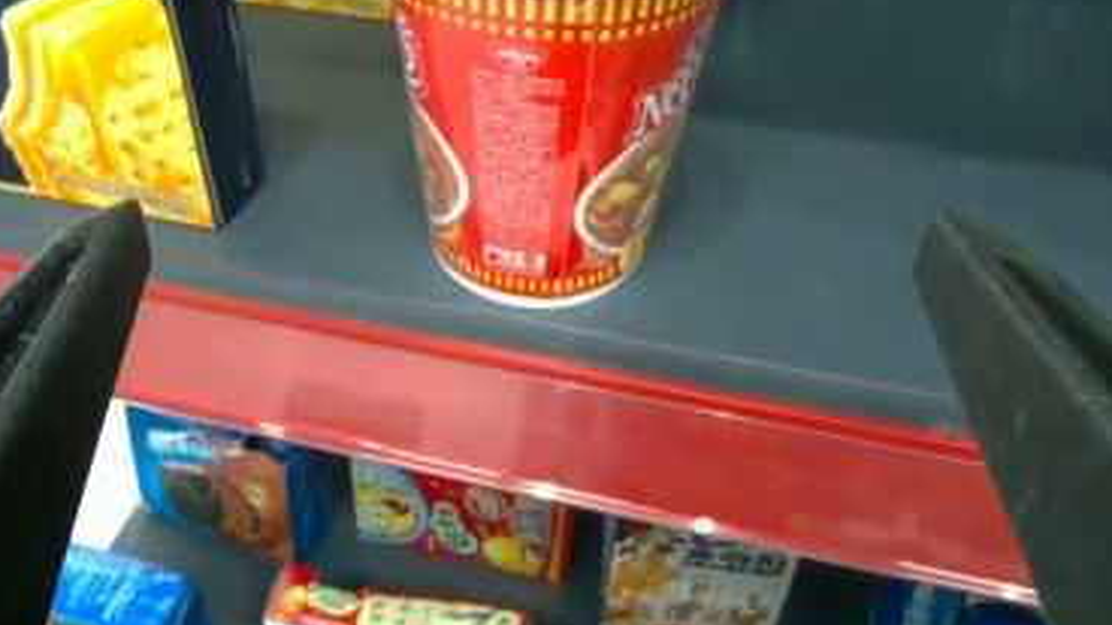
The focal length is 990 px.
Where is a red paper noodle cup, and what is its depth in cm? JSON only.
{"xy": [551, 58], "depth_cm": 21.2}
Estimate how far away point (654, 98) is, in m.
0.23
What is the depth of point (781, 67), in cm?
36.7
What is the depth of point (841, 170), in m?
0.31
